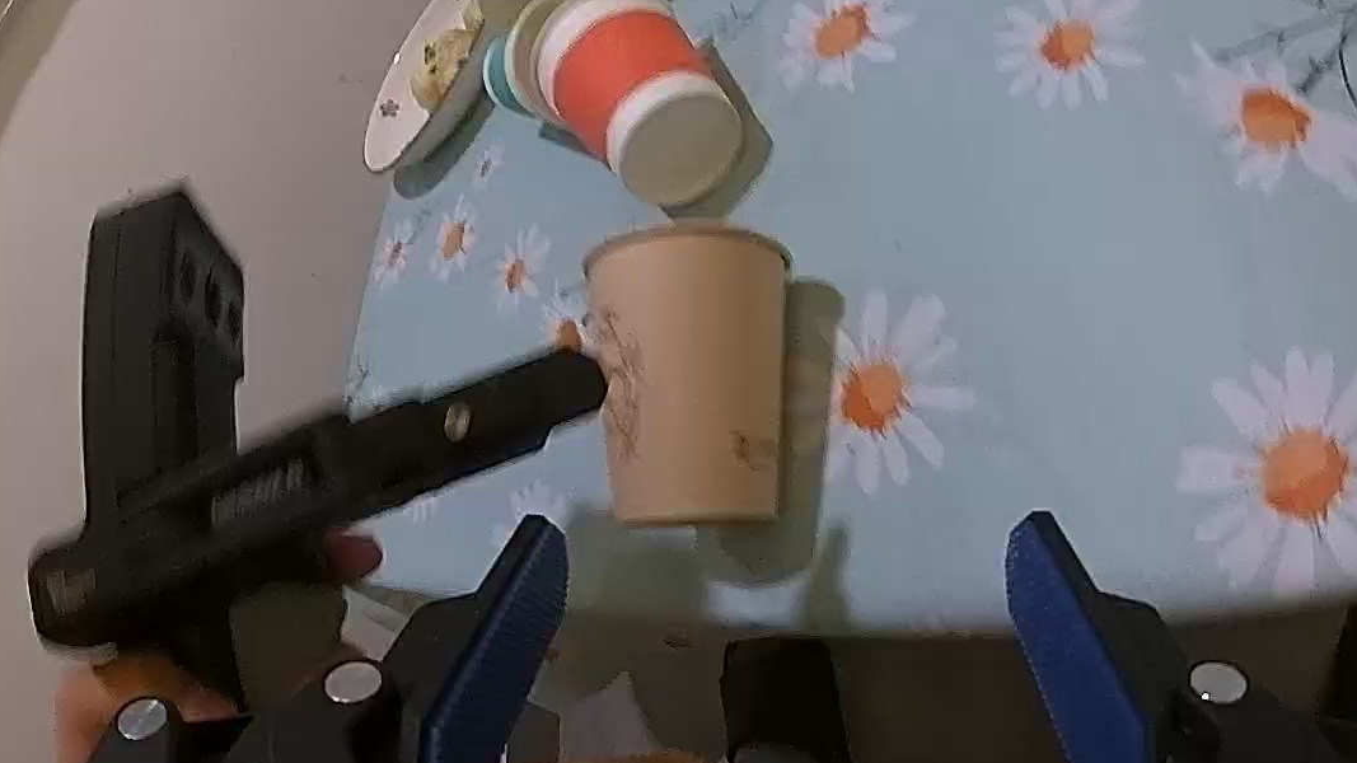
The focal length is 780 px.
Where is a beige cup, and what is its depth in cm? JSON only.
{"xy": [687, 302], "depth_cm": 23.1}
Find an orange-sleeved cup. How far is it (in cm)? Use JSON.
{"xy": [623, 78], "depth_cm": 29.4}
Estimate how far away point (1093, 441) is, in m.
0.196
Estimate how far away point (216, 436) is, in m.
0.177
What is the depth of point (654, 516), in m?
0.220
